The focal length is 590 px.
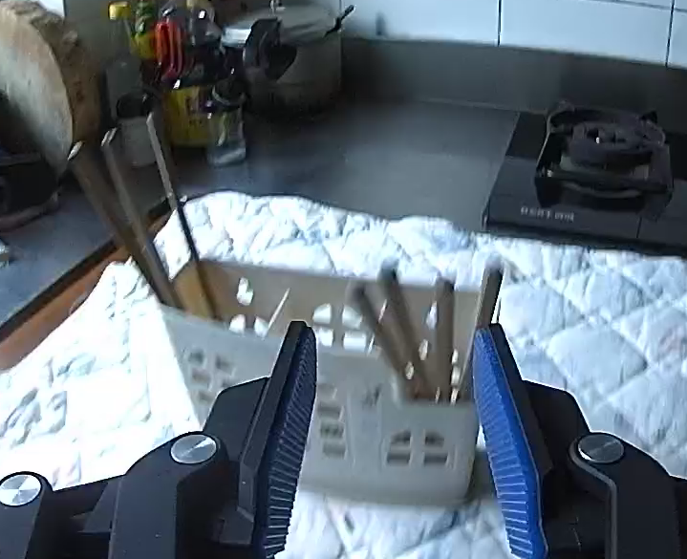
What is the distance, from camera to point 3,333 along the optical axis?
1.862ft

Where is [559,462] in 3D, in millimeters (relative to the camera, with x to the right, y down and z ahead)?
(32, 29, 83)

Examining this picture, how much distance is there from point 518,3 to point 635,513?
3.547 feet

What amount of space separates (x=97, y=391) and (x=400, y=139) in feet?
2.146

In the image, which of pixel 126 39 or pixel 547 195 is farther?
pixel 126 39

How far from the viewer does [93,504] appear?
7.7 centimetres

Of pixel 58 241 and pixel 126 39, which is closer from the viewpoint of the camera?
pixel 58 241

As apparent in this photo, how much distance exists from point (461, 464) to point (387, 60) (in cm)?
92.3

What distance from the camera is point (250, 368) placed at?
12.86 inches

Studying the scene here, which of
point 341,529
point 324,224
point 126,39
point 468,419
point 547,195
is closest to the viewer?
point 468,419

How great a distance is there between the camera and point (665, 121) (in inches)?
37.12

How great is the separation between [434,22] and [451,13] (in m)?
0.040

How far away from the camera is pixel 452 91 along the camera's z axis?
3.532 ft

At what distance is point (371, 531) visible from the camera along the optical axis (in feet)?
1.171

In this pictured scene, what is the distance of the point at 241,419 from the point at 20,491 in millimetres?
39

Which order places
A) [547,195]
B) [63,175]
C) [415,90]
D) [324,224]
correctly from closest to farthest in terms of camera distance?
[324,224], [547,195], [63,175], [415,90]

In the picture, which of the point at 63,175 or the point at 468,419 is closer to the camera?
the point at 468,419

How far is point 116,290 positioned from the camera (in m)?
0.584

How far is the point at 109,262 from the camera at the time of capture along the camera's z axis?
65.5 cm

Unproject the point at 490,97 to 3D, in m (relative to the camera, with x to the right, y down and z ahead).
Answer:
(0.279, -0.342, 1.056)

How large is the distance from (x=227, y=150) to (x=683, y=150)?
766 millimetres

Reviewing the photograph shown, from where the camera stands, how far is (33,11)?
2.355ft

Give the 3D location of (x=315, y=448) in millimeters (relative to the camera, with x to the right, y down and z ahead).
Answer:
(-18, 105, 355)
